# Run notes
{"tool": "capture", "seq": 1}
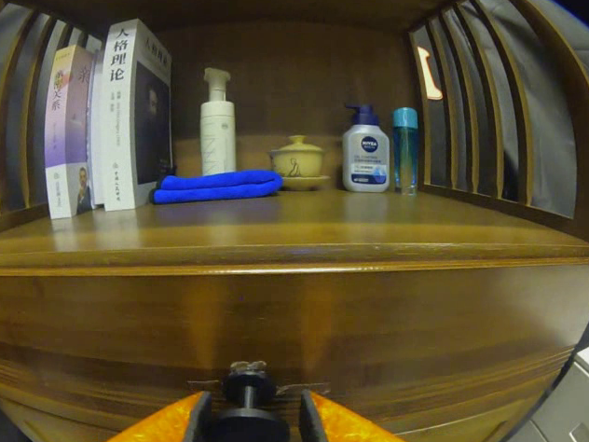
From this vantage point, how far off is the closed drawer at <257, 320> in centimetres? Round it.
13 centimetres.
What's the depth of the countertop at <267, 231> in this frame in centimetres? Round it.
16 centimetres.
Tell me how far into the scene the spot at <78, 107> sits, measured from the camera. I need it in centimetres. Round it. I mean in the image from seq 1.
25 centimetres.
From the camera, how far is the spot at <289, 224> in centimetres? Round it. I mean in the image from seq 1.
17 centimetres.
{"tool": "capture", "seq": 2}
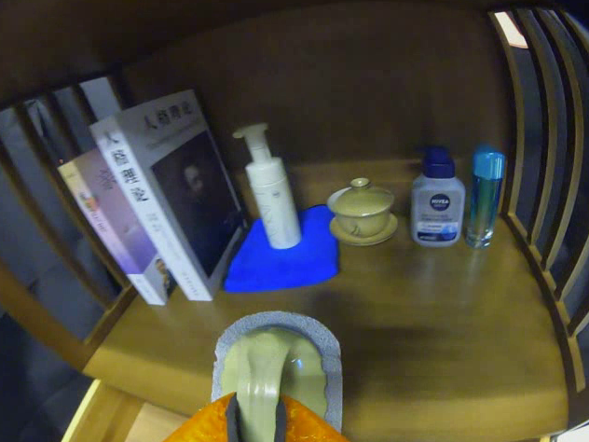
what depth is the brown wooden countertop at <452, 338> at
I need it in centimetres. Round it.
24 centimetres.
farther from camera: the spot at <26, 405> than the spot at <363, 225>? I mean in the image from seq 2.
Yep.
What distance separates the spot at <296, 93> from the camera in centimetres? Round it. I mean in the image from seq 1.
45 centimetres.
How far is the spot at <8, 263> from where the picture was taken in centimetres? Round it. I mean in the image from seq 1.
11 centimetres.
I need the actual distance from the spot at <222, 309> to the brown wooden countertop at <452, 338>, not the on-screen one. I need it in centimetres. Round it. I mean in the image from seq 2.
25 centimetres.
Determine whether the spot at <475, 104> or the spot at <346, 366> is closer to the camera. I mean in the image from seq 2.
The spot at <346, 366>.
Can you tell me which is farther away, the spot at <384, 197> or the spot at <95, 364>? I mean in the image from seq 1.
The spot at <384, 197>.
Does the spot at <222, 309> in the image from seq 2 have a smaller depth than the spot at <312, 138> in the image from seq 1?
Yep.
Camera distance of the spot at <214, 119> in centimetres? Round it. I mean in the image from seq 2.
40 centimetres.
